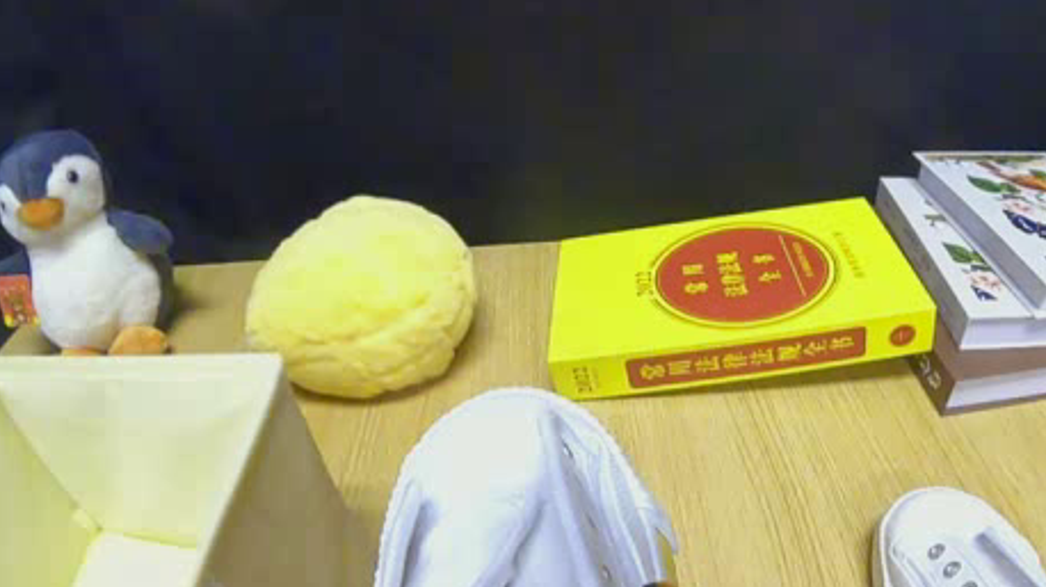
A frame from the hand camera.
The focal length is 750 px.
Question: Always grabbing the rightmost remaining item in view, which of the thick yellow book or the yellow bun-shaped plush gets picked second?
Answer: the yellow bun-shaped plush

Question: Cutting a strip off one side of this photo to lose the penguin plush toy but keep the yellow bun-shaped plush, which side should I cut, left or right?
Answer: left

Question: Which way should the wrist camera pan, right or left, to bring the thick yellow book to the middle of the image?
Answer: right

